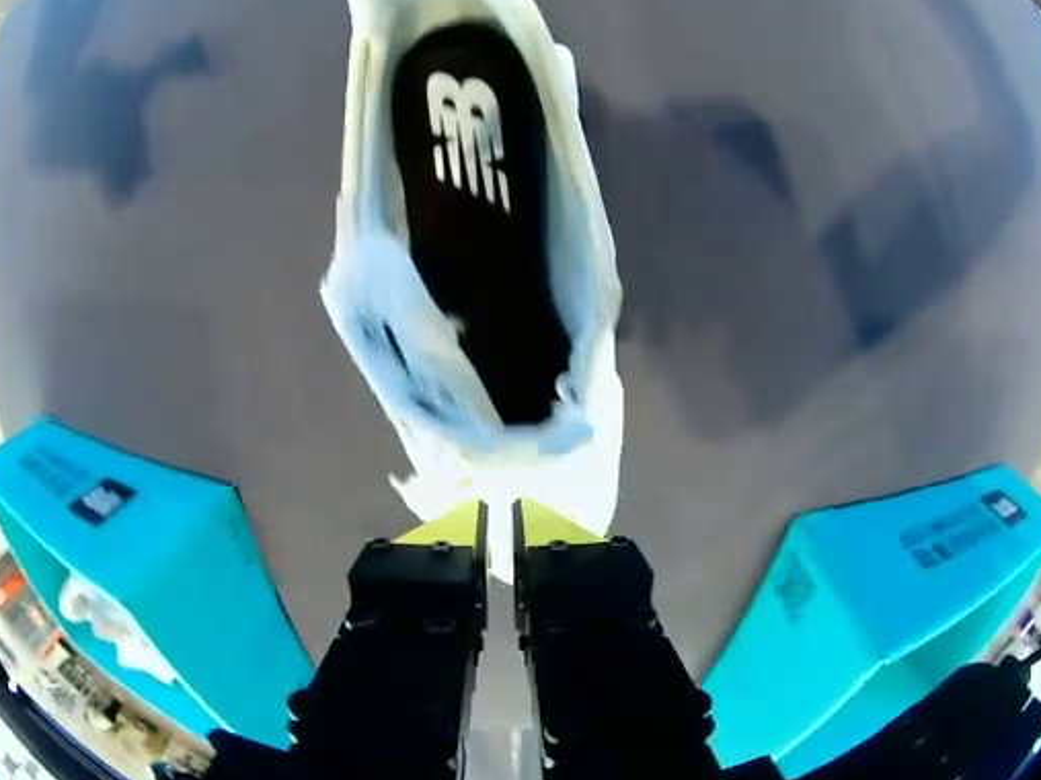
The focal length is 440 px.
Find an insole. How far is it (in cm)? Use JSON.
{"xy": [467, 107], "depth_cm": 15.7}
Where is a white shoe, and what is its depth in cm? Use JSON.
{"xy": [471, 286], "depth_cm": 18.4}
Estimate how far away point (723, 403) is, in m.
0.223
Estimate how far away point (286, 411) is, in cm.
24.7
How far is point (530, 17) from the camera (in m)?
0.101
